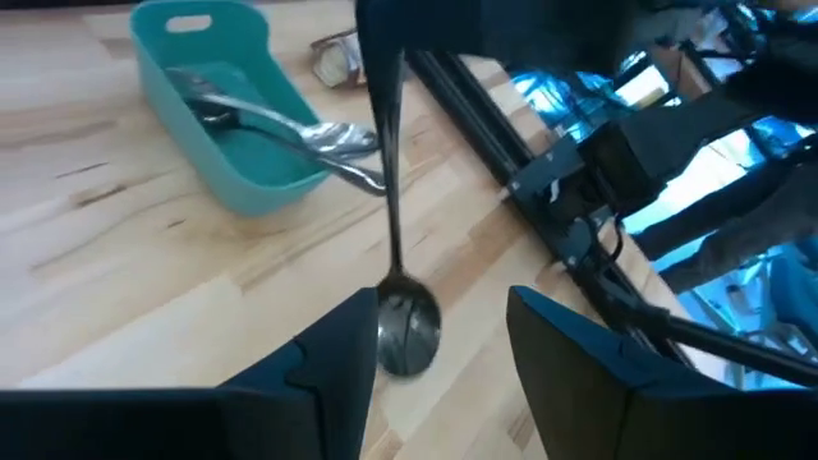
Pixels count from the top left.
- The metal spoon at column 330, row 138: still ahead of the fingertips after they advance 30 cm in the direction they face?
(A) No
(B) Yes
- (A)
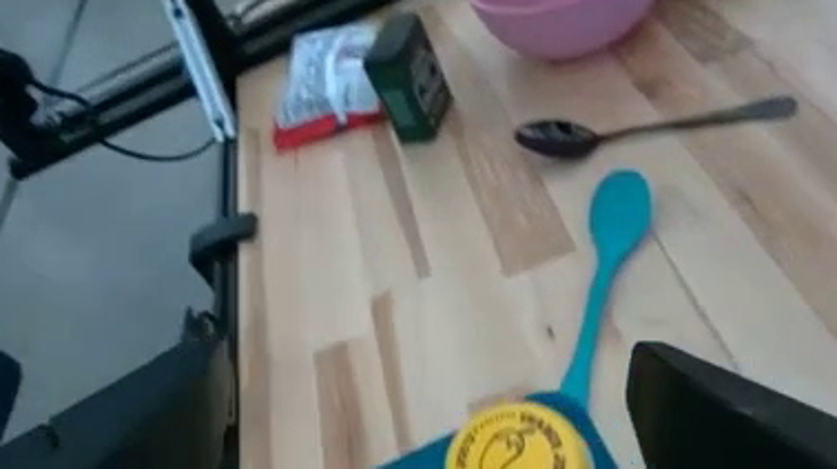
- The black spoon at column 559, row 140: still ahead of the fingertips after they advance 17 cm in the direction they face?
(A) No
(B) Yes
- (B)
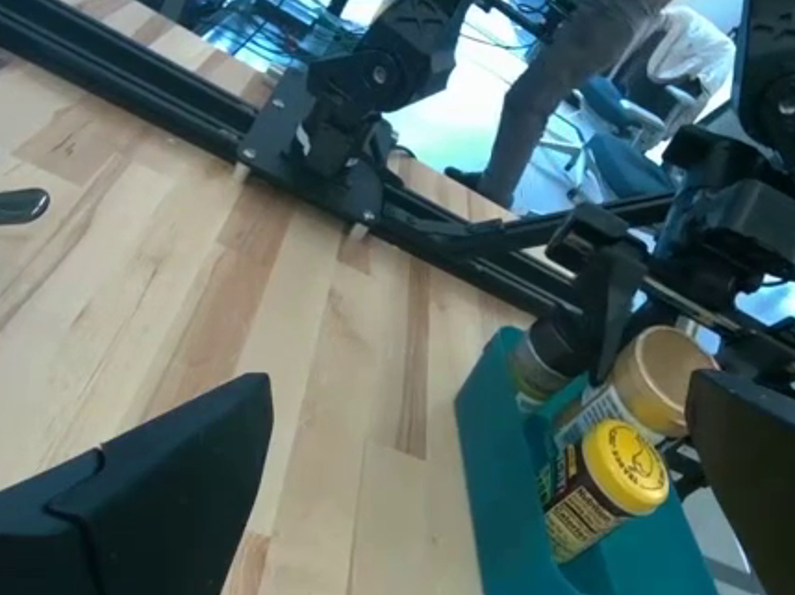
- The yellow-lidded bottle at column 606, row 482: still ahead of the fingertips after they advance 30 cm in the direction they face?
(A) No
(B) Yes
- (A)
